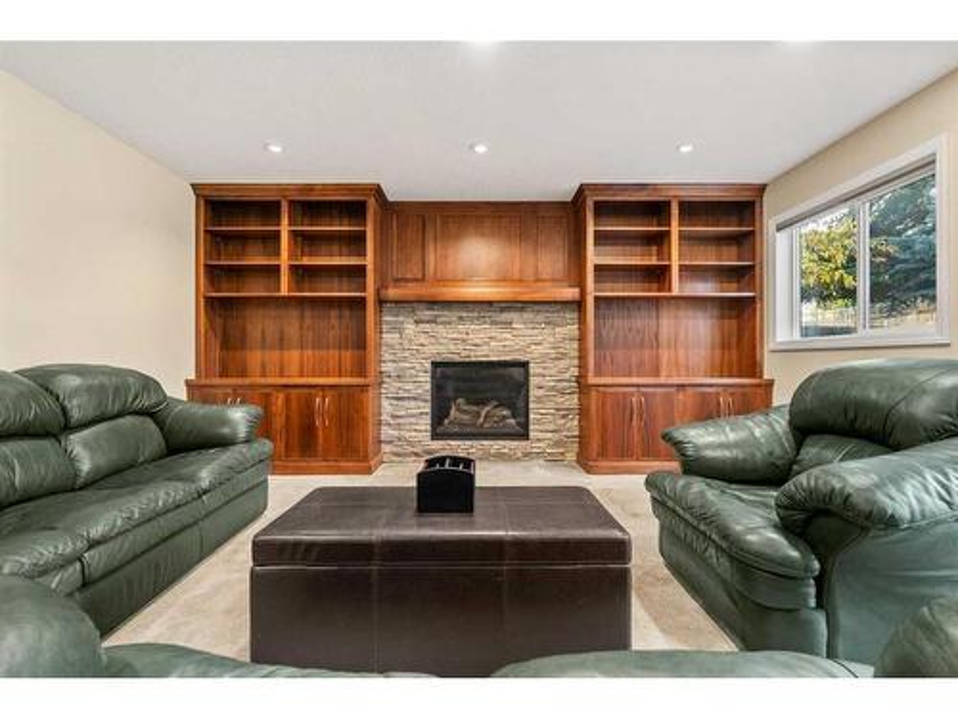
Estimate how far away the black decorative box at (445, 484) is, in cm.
172.6
